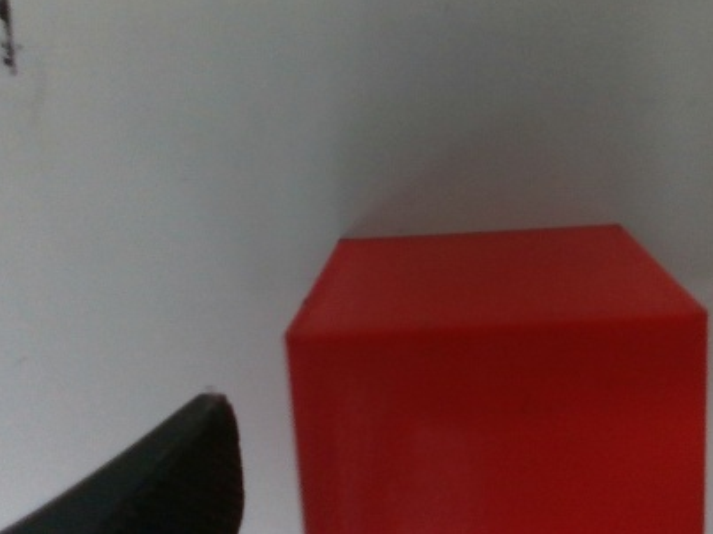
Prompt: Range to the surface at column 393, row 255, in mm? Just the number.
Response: 127

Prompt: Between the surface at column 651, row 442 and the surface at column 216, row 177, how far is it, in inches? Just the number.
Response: 3.3

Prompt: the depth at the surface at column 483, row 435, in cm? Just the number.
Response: 9.4

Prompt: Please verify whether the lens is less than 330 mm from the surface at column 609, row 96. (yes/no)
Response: yes

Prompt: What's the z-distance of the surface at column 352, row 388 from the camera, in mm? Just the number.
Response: 94

